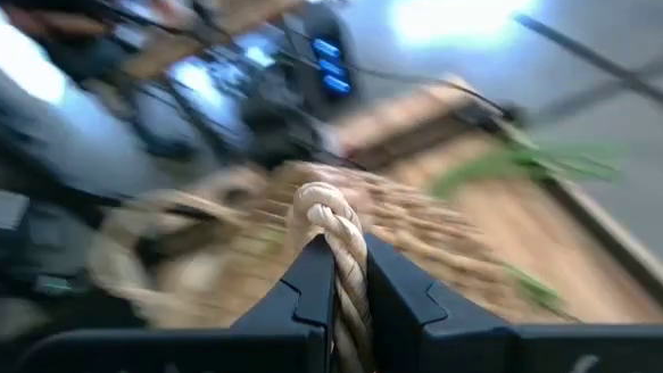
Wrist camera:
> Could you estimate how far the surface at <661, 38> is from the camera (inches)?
Depth: 80.3 inches.
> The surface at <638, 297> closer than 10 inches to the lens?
No
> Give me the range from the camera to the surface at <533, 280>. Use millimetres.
537 millimetres or so.
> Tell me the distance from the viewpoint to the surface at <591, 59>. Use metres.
The depth is 2.092 metres.
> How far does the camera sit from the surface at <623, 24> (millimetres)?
About 2190 millimetres from the camera.
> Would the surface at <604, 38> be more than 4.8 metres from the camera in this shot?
No
